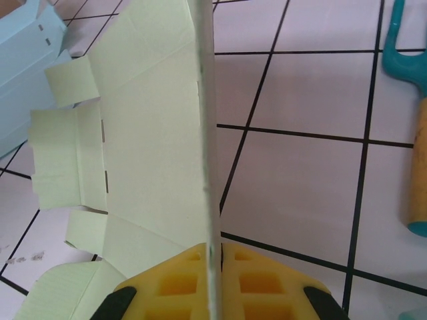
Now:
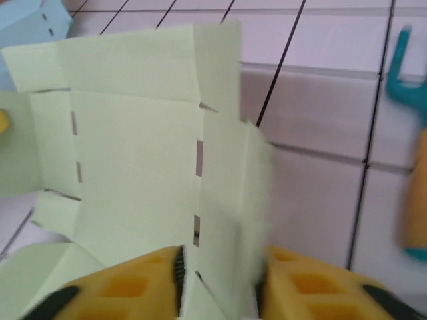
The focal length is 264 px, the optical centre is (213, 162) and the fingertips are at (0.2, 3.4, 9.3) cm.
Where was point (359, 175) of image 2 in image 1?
[360, 154]
